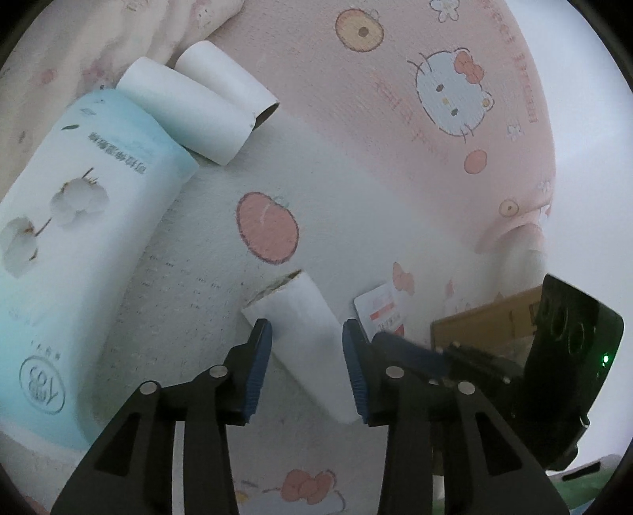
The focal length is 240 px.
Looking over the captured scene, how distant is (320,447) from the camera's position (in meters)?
0.146

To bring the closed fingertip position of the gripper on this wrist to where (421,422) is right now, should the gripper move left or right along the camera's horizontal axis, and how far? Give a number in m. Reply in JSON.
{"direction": "right", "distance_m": 0.031}

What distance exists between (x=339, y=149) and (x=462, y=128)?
269 millimetres

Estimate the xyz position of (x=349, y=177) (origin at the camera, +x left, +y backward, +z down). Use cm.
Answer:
(-4.3, -27.7, -10.3)

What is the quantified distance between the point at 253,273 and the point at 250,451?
0.118 metres

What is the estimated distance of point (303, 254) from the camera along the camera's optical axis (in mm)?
193

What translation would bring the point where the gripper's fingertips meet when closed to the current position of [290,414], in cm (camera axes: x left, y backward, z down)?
(1.5, -1.1, 6.7)

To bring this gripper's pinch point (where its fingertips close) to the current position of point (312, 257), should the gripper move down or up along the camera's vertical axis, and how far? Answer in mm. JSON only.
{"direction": "up", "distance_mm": 40}

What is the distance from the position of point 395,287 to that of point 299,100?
0.820 feet

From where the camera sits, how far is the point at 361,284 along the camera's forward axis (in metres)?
0.232

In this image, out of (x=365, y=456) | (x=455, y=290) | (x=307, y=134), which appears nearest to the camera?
(x=365, y=456)

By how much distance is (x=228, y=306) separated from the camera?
139mm

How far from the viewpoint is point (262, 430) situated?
0.407ft

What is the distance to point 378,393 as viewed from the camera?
0.233 feet

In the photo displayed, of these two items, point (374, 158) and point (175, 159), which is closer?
point (175, 159)

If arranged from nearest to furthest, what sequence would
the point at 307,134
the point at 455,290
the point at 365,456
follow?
the point at 365,456, the point at 307,134, the point at 455,290

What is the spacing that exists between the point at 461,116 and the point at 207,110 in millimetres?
419

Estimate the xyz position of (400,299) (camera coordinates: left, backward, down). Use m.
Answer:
(-0.104, -0.274, 0.042)

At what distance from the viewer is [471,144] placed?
0.362 meters

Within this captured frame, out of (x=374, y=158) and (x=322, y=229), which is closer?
(x=322, y=229)

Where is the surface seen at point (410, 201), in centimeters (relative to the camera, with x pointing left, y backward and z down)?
(-16.6, -38.3, -10.5)

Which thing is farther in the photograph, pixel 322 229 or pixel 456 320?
pixel 456 320

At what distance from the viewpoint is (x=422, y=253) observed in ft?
1.184

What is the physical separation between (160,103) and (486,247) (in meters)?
0.706

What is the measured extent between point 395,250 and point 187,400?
285mm

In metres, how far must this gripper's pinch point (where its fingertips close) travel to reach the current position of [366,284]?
0.121

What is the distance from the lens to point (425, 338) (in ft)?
0.964
